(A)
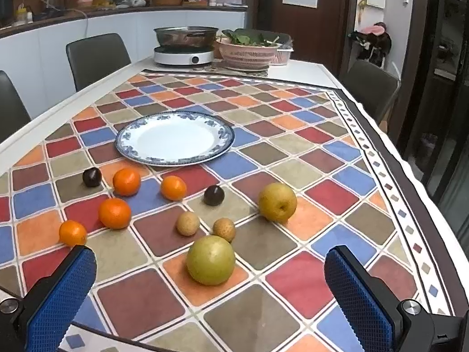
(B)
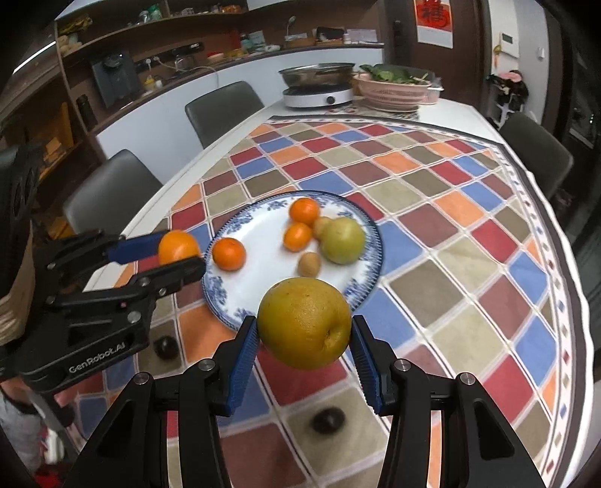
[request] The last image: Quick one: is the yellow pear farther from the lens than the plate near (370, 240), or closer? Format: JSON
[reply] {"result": "closer"}
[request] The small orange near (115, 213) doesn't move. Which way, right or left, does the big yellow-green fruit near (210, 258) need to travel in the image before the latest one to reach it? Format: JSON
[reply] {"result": "left"}
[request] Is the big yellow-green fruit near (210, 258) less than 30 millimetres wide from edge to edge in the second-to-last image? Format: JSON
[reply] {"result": false}
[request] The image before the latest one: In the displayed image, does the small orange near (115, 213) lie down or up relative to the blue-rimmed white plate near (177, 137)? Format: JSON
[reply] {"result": "down"}
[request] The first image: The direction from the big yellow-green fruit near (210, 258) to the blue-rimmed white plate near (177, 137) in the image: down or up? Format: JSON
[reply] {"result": "up"}
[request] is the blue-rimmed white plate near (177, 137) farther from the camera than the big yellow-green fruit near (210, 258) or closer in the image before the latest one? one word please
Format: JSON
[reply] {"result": "farther"}
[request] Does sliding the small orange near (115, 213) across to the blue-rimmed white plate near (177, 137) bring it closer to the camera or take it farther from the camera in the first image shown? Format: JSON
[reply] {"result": "farther"}
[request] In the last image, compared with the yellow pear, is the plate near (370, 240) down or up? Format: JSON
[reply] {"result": "up"}
